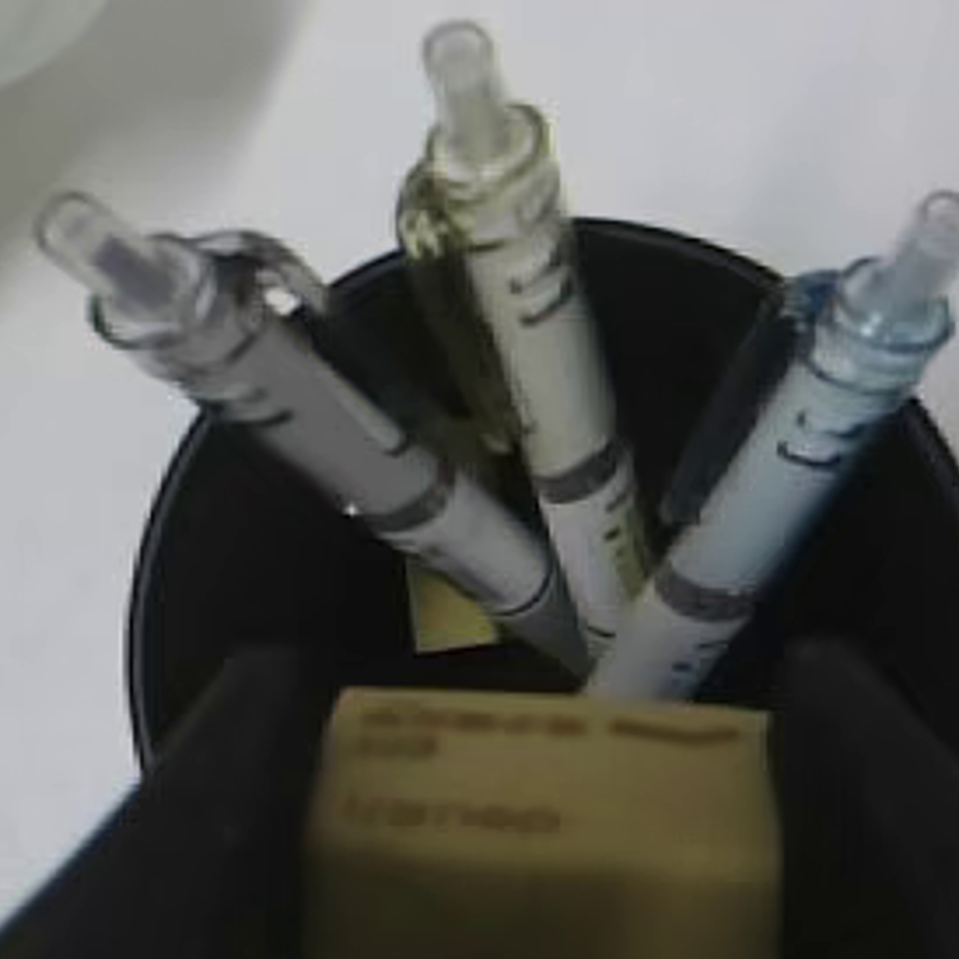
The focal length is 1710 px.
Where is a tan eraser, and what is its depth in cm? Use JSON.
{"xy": [526, 855], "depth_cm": 10.4}
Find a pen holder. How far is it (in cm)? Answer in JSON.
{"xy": [253, 561], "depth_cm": 18.6}
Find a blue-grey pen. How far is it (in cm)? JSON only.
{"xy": [883, 316], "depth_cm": 14.3}
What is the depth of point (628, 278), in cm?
16.9
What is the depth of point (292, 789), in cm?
10.3
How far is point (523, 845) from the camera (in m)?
0.104
